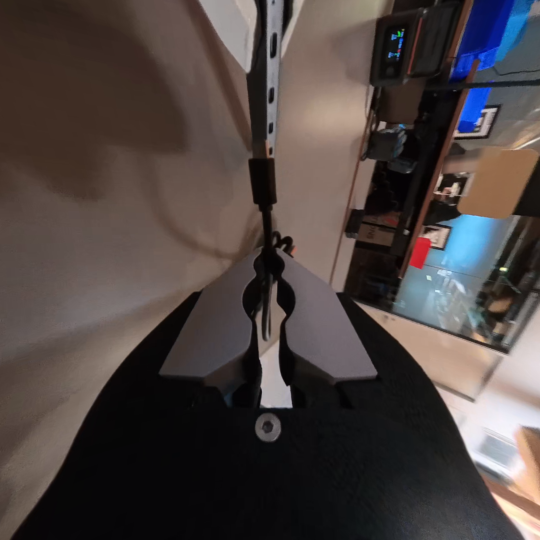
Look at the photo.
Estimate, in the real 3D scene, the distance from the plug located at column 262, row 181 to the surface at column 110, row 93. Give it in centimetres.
7.2 centimeters
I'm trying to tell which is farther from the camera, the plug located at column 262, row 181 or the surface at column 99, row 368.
the surface at column 99, row 368
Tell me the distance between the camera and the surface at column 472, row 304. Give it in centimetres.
325.4 centimeters
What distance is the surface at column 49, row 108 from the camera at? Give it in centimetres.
8.2 centimeters
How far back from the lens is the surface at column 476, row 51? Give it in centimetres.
118.7 centimeters
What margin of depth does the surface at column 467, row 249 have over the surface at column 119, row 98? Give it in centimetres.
300.2 centimeters
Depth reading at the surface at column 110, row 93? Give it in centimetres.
9.5 centimeters
